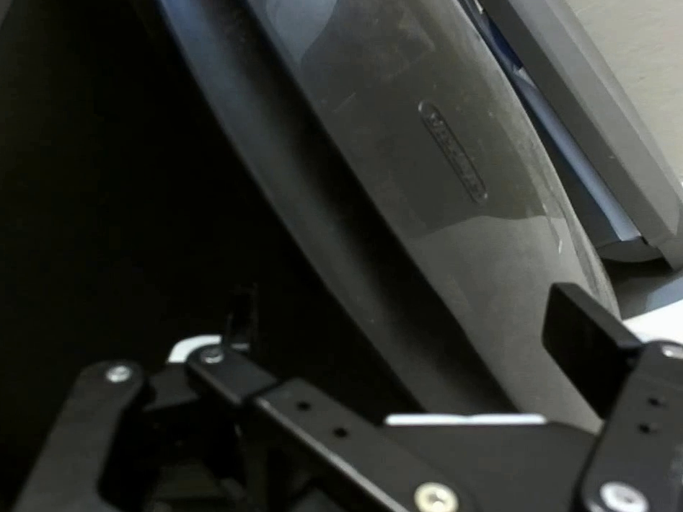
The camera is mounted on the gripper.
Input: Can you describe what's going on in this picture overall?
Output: A black jointed gripper reaches in from the bottom of the view, toward a large, curved, glossy grey surface. The left side is almost completely dark, while a grey straight-edged object and a pale surface show at the upper right.
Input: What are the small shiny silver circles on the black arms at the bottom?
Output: Screws or bolt heads
Input: From this vantage point, how far off is the point at 456,227?
Output: About 7 inches.
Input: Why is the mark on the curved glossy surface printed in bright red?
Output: It isn't red; the elongated mark is about the same dark grey as the surface around it.
